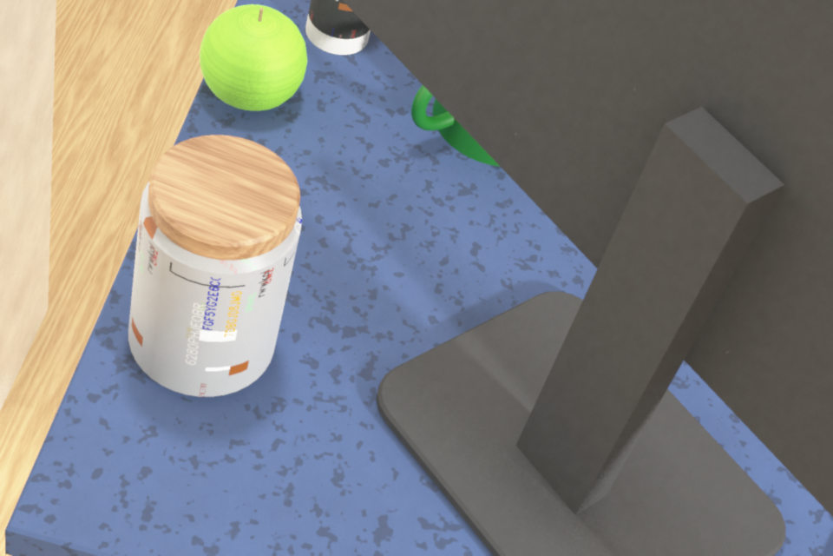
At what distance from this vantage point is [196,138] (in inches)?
31.95

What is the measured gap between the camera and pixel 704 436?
0.918m

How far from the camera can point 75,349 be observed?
1.822 m

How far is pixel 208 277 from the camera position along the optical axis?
2.571ft

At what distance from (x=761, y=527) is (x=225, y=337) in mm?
336

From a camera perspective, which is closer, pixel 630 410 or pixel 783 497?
pixel 630 410

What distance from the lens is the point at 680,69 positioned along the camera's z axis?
0.699 m

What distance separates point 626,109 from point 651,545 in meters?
0.268

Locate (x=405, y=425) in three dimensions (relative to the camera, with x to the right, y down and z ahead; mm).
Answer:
(-6, 87, 878)

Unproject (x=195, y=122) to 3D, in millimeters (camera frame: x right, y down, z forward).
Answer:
(-150, -105, 1013)

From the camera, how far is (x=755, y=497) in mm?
897

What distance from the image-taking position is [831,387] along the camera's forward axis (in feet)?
2.293

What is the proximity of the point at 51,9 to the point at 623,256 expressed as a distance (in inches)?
35.35

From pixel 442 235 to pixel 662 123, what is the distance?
11.55 inches

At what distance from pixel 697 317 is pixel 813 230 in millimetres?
85

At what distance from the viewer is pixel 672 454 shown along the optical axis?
2.967ft

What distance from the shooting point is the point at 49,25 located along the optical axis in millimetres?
1475

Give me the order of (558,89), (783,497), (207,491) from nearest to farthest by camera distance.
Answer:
(558,89), (207,491), (783,497)

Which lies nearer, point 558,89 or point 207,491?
point 558,89

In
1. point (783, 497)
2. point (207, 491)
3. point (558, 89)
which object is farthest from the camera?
point (783, 497)

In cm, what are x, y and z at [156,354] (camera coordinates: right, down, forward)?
(-14.8, 4.3, 84.8)

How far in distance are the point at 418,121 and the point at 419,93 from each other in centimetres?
2.3

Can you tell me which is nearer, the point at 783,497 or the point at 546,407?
the point at 546,407
